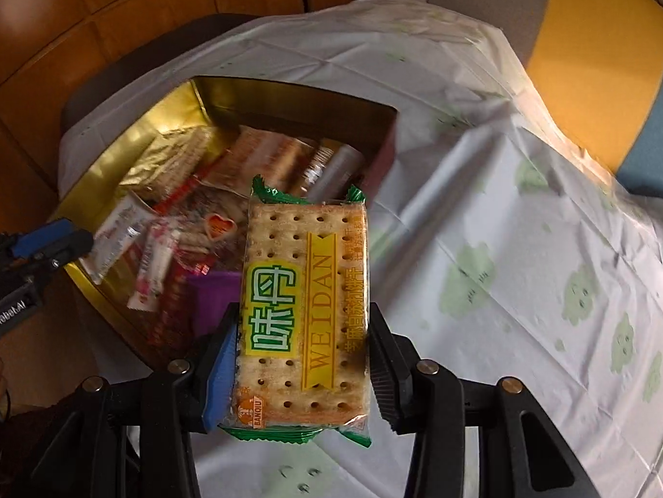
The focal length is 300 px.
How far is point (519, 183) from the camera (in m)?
0.24
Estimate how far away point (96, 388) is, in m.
0.06
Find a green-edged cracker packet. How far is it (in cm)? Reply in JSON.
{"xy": [299, 250], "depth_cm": 11.1}
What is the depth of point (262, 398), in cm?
9.1
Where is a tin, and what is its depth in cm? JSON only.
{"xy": [124, 163], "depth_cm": 30.7}
